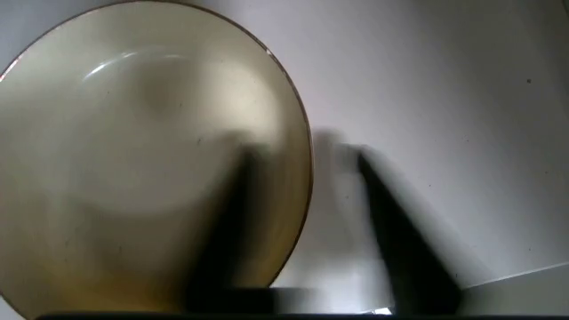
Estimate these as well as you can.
Question: Using depth, how far is the spot at (x=32, y=16) from the spot at (x=25, y=37)?
Answer: 0.016 meters

Question: Distance from camera to the spot at (x=25, y=37): does it exceed 0.13 meters?
[A] Yes [B] No
Answer: [A]

Question: camera to the spot at (x=32, y=16) distance pls
[A] 0.090 meters [B] 0.045 meters [C] 0.022 meters [D] 0.182 meters
Answer: [D]

